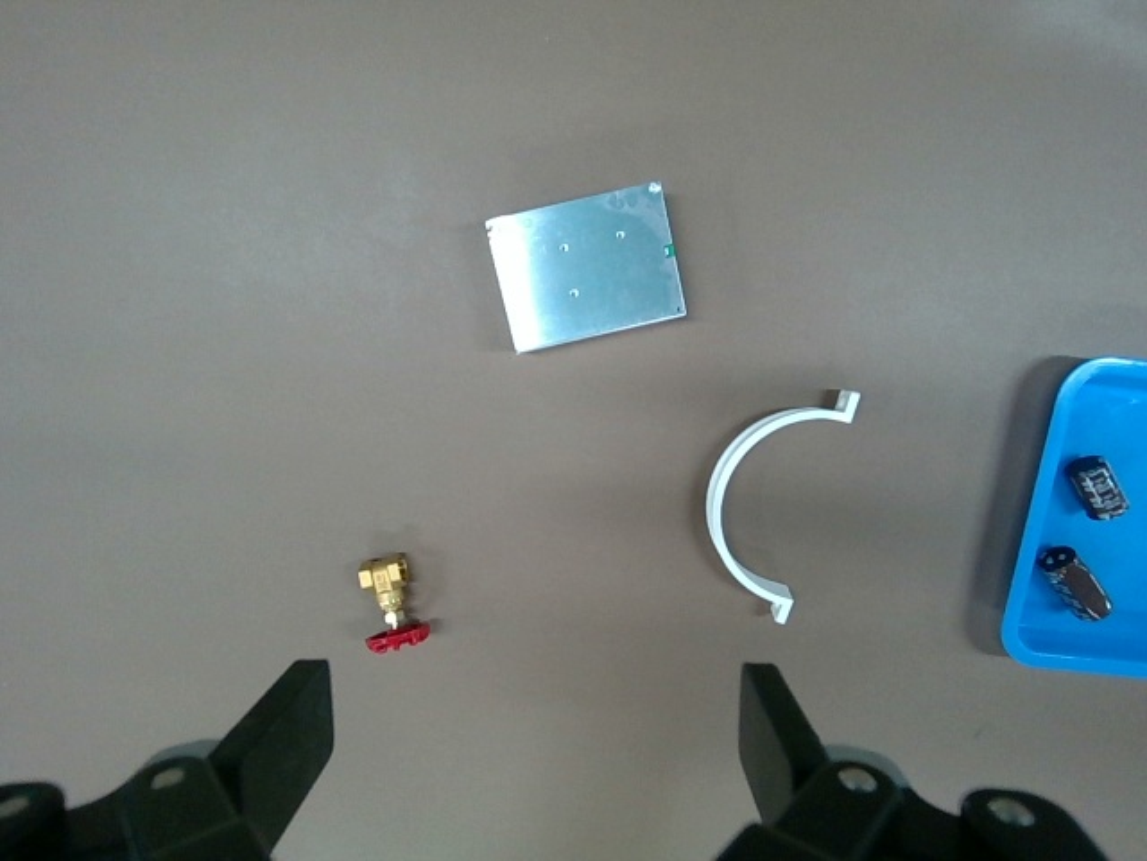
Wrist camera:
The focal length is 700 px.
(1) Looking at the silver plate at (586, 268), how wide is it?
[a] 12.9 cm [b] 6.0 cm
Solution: a
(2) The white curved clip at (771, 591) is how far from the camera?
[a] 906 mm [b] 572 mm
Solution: b
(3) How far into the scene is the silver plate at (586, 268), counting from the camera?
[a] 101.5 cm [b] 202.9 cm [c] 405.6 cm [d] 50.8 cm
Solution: d
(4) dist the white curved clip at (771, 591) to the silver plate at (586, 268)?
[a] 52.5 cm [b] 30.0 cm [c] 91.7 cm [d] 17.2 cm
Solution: b
